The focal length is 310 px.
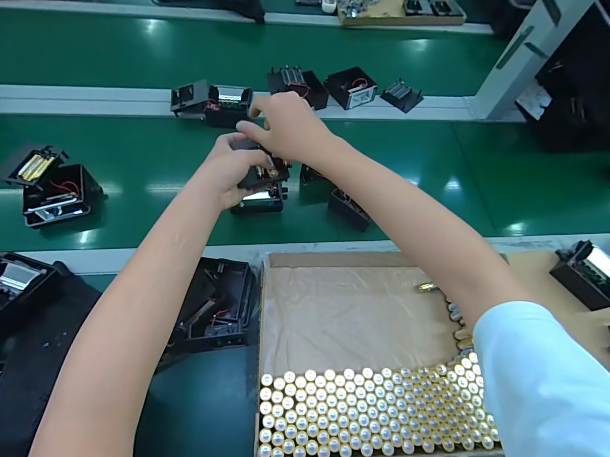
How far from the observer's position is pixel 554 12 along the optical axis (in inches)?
21.22

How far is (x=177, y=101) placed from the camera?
0.650 meters

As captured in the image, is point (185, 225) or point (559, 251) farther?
point (559, 251)

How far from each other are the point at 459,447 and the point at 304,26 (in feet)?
3.277

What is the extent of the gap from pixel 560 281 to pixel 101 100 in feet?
3.065

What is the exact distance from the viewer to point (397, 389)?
0.385m

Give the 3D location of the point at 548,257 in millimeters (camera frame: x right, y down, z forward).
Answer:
(423, 51, 537)

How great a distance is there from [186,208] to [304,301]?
0.727 ft

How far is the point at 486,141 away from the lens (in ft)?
2.630

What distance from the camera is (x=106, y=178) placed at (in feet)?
3.523

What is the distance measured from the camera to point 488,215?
857mm

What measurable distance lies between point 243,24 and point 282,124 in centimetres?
65.7

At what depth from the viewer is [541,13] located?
565mm

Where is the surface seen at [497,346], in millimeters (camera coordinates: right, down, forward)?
(168, 103, 271)

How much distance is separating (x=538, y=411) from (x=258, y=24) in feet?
3.307

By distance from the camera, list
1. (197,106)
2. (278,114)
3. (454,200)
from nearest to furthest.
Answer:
(278,114) < (197,106) < (454,200)

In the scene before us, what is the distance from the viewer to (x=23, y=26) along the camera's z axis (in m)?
0.902

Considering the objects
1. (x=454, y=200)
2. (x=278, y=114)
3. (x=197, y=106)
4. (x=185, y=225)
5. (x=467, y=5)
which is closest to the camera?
(x=185, y=225)

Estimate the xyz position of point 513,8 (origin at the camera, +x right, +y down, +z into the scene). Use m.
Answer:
(0.599, -0.633, 0.882)

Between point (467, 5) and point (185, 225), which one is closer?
point (185, 225)

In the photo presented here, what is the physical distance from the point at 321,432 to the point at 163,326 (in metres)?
0.216

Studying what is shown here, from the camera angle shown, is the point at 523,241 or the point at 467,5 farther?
the point at 467,5

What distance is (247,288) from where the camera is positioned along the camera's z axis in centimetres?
46.2
